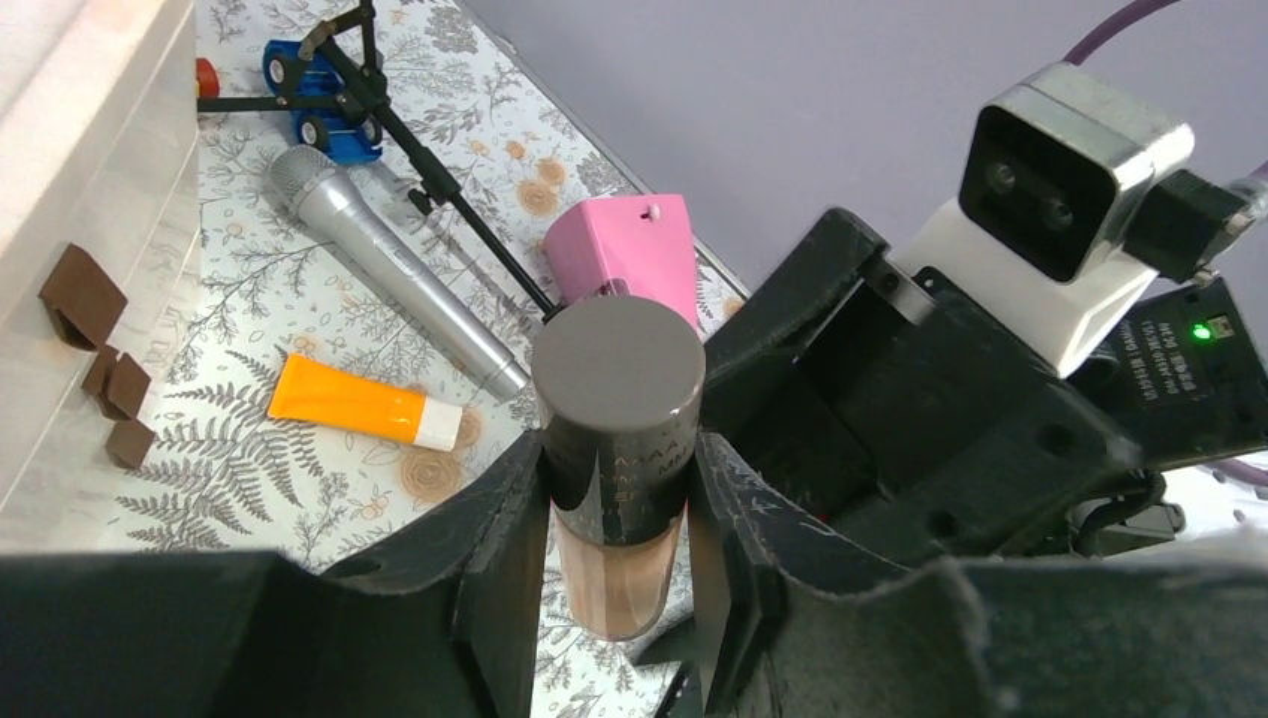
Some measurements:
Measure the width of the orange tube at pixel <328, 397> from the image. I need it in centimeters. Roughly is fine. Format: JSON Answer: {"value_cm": 3}
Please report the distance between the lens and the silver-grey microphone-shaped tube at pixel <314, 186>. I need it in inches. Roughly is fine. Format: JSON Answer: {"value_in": 17}
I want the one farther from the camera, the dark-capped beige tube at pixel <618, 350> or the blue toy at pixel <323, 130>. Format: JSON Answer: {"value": "blue toy"}
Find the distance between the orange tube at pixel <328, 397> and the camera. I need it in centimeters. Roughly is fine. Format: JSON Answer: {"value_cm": 42}
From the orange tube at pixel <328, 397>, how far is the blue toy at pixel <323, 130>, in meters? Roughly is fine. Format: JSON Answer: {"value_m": 0.20}
